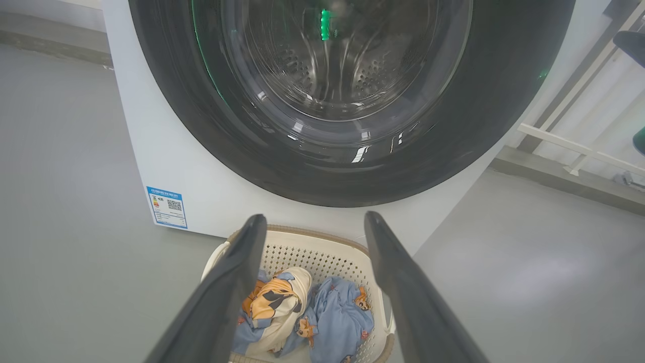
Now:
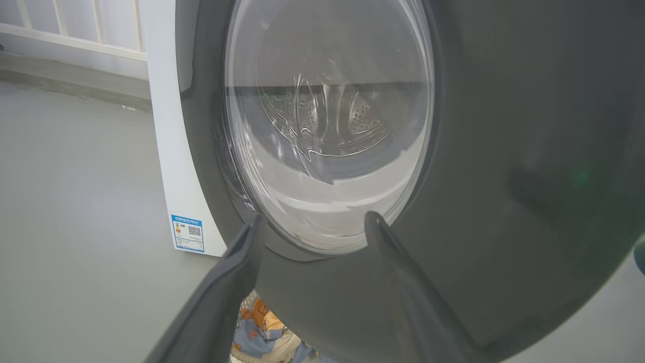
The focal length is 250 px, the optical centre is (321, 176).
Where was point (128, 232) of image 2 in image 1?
[104, 205]
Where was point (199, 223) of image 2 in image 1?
[179, 196]
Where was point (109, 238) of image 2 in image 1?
[82, 211]
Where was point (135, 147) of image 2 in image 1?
[116, 112]
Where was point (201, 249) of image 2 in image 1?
[184, 225]
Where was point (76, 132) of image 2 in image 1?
[50, 94]
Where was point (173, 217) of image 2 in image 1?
[149, 189]
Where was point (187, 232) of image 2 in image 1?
[167, 206]
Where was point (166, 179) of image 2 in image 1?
[136, 145]
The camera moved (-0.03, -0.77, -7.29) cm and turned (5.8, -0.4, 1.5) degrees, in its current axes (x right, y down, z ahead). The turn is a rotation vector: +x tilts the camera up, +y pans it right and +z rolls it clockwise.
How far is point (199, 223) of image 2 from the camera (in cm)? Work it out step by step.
Same point in image 1: (179, 196)
Lens distortion: small
Without the rotation = (179, 196) rotated by (-5.8, 0.4, -1.5) degrees = (180, 225)
Parallax in x = 180 - 199 = -19 px
Pixels from centre = 180 - 321 = -141 px
Depth = (focal length · move right - pixels from centre · move ahead) / parallax = (250 · (-0.03) - (-141) · (-7.29)) / (-19) = (-7.5 - 1027.89) / (-19) = -1035.39 / (-19) = 54.5 cm
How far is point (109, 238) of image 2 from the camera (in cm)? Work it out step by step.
Same point in image 1: (82, 211)
Lens distortion: too large to triangulate
Estimated depth ≈ 60.2 cm
